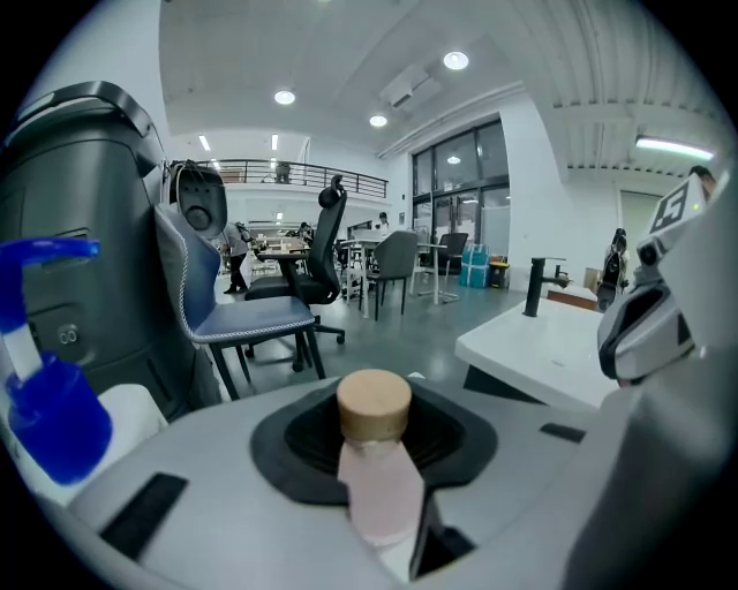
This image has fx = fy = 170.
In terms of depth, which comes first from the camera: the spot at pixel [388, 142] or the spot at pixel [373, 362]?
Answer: The spot at pixel [373, 362].
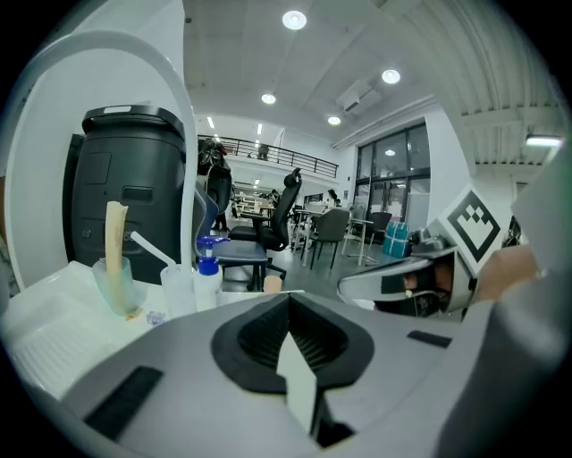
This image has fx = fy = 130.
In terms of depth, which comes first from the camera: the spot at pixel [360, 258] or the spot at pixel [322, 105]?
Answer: The spot at pixel [360, 258].
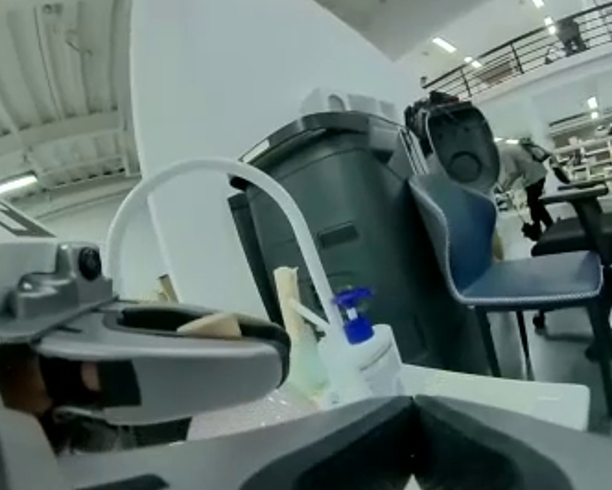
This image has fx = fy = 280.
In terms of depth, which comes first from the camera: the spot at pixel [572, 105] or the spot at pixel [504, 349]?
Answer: The spot at pixel [504, 349].
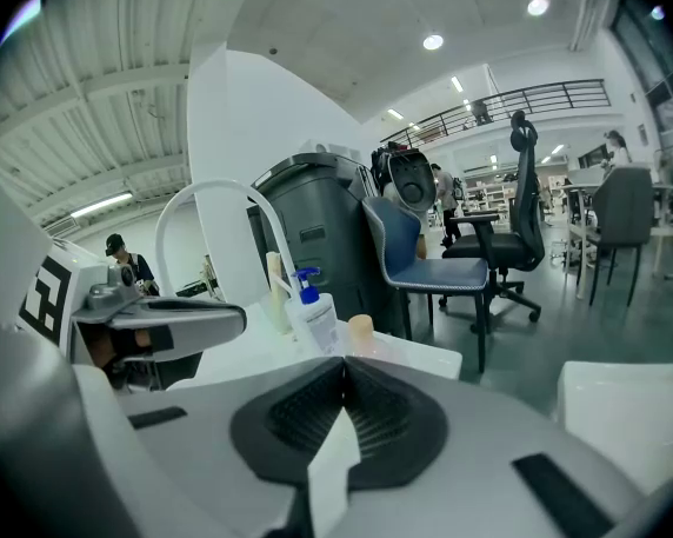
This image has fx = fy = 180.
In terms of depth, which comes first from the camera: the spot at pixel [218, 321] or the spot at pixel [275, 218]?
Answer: The spot at pixel [218, 321].
